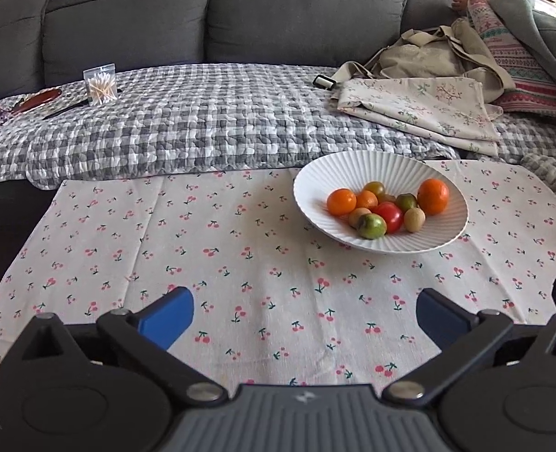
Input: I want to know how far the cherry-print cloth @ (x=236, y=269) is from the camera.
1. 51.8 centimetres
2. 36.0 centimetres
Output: 2
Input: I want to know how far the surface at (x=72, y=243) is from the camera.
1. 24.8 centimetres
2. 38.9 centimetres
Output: 2
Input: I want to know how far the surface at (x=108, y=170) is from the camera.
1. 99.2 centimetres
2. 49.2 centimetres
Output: 2
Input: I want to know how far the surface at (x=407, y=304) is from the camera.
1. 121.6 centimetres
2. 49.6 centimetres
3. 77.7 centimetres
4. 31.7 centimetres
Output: 4
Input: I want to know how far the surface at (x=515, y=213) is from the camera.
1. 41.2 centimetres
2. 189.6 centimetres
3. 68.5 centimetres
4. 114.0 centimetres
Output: 1
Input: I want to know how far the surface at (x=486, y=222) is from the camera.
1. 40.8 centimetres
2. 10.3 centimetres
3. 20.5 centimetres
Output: 1
